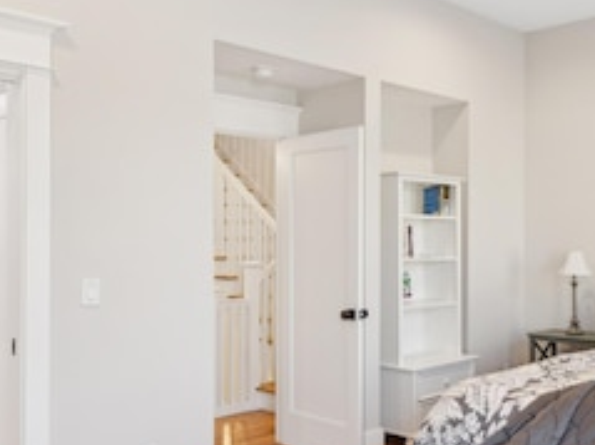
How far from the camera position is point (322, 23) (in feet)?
13.8

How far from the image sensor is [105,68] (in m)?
3.53

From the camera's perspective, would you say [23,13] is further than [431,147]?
No

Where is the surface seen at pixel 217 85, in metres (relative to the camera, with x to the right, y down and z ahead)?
(-0.43, -0.85, 4.79)

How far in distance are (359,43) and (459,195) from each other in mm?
1265

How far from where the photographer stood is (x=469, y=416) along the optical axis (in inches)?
115

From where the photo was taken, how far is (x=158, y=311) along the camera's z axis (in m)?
3.64

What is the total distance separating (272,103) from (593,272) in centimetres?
252

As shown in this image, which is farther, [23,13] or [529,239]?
[529,239]

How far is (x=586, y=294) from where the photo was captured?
15.8 ft

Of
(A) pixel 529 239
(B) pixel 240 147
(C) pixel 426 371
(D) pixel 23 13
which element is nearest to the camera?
(D) pixel 23 13

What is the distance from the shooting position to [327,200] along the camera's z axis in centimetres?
455

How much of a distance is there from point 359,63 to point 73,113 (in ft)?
5.45

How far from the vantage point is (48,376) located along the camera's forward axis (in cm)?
334

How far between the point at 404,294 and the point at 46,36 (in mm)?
2461

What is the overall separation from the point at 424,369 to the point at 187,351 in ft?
4.90

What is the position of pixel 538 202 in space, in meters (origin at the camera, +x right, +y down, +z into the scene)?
(1.84, -0.16, 5.16)

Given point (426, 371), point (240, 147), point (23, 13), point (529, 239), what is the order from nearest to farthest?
point (23, 13)
point (426, 371)
point (529, 239)
point (240, 147)

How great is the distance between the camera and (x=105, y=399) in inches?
137

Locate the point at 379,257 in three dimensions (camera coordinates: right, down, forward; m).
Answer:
(0.54, 0.22, 4.50)

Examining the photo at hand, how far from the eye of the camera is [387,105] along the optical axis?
510cm

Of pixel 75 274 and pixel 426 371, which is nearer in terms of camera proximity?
pixel 75 274

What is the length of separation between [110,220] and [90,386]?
74 centimetres
